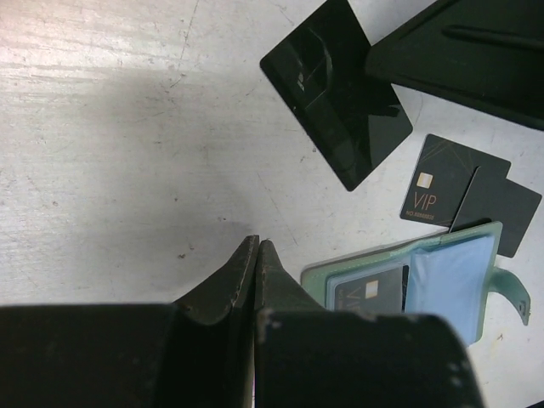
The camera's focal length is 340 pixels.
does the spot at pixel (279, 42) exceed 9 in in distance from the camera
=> no
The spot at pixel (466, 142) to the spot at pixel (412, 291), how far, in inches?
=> 4.0 in
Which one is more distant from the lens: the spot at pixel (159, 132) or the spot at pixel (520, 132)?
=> the spot at pixel (520, 132)
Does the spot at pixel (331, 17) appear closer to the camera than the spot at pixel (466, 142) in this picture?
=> yes
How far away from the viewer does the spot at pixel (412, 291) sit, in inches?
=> 8.4 in
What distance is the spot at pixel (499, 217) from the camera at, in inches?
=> 9.6 in
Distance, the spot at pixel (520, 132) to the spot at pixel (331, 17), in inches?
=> 6.5 in
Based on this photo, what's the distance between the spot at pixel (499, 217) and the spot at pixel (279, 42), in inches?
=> 8.1 in
